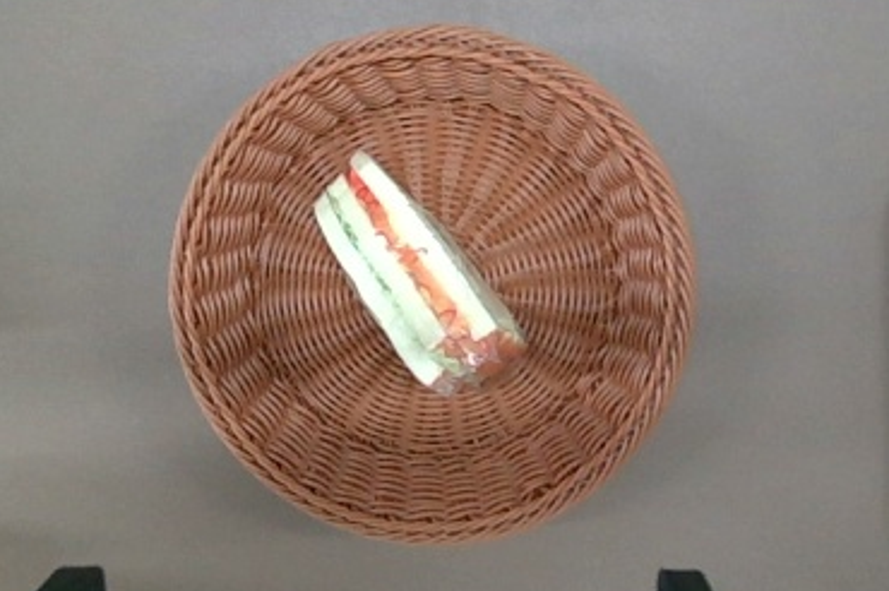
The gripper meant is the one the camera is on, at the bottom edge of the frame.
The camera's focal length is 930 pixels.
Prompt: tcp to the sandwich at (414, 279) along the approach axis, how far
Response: 31.8 centimetres

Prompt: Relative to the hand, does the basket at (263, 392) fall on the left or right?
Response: left

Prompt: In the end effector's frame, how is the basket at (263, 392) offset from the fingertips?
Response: left 10.3 centimetres / down 7.8 centimetres / forward 39.0 centimetres

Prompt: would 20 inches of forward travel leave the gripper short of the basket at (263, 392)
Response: no

